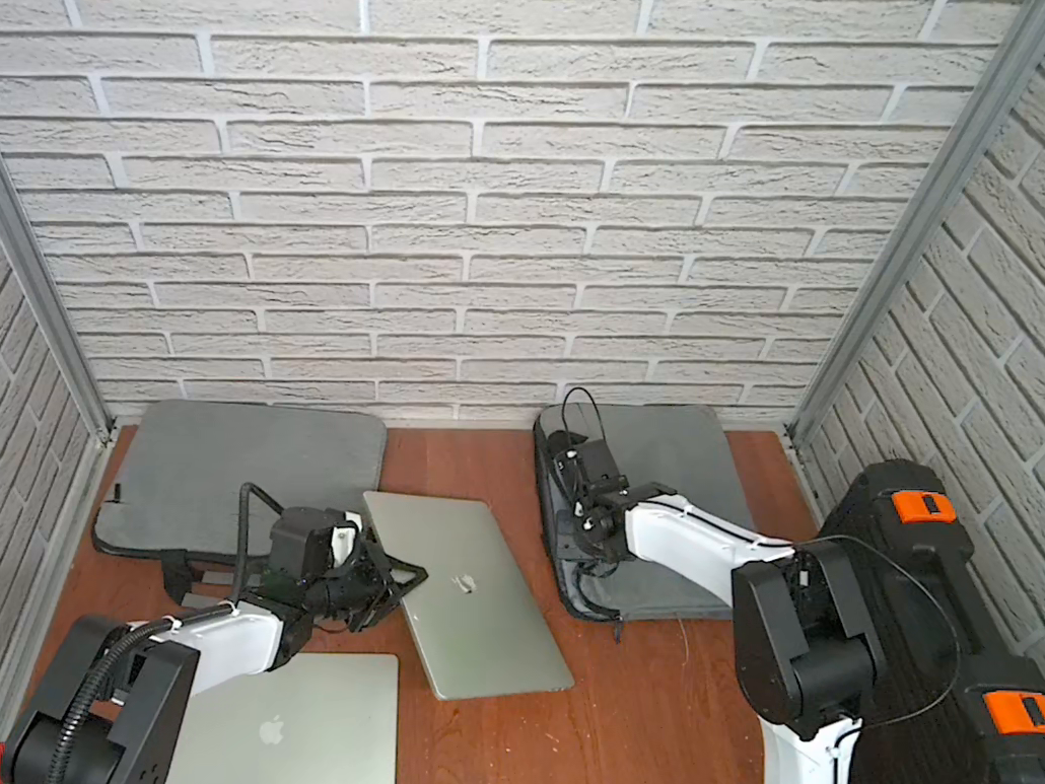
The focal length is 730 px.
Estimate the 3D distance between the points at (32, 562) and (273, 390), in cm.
44.8
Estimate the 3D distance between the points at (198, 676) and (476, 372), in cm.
77.0
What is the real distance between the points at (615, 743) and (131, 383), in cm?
92.1
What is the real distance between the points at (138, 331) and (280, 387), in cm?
23.3
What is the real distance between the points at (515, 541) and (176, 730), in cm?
66.2
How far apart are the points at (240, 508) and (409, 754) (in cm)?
36.7
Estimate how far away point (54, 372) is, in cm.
113.0
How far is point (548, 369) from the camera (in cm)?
119.1
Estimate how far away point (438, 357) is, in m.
1.175
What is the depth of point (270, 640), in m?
0.681
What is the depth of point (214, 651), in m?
0.598
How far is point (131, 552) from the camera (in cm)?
105.2
